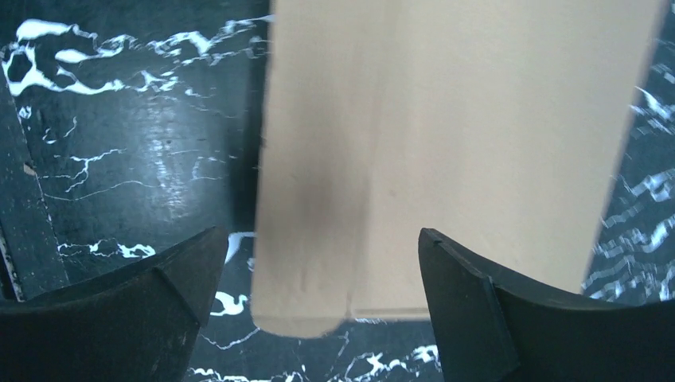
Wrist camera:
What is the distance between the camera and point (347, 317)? 21.2 cm
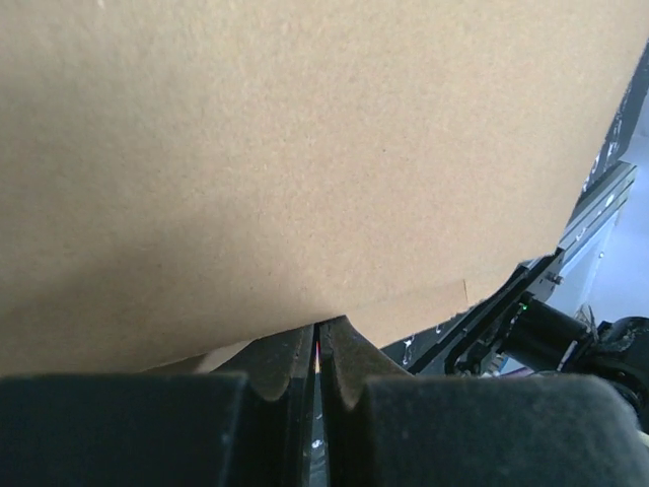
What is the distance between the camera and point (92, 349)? 8.1 cm
